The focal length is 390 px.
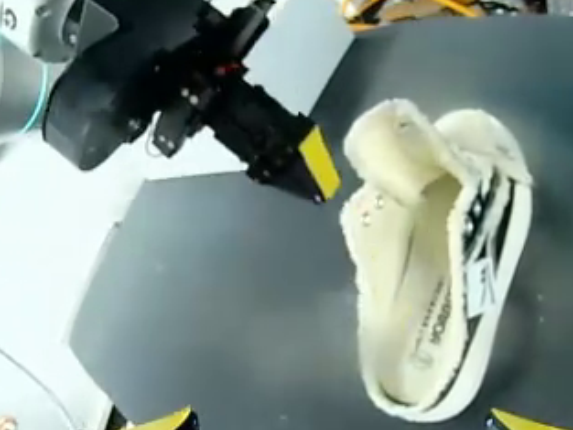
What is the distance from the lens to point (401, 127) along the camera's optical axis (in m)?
0.233

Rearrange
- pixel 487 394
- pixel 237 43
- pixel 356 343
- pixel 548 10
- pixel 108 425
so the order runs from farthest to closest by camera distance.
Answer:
pixel 108 425
pixel 548 10
pixel 356 343
pixel 487 394
pixel 237 43

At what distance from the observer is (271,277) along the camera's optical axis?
40.3cm

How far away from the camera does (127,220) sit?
729mm

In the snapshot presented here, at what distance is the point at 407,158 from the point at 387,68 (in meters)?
0.304

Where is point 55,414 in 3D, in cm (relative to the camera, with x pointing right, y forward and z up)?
(-108.4, 134.9, -82.0)

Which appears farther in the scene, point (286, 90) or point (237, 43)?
point (286, 90)

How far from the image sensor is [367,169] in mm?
249

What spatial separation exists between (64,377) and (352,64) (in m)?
1.655

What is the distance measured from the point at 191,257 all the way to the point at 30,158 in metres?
1.218

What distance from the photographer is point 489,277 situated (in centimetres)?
22.7

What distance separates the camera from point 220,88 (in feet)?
0.657

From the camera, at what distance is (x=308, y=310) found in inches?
13.82

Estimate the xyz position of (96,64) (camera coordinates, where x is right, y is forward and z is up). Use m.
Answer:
(-0.086, 0.150, 0.070)

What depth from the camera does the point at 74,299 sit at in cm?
145.4

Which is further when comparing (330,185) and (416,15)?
(416,15)

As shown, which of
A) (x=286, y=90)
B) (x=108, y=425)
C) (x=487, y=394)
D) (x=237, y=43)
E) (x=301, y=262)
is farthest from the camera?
(x=108, y=425)

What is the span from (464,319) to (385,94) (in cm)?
33.9

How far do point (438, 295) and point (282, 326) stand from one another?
16.0 centimetres

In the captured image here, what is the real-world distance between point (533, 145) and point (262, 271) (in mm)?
305

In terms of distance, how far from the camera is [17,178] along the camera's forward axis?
1254mm

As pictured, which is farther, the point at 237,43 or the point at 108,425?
the point at 108,425

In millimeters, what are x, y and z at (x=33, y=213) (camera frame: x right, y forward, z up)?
(-1015, 1315, 53)
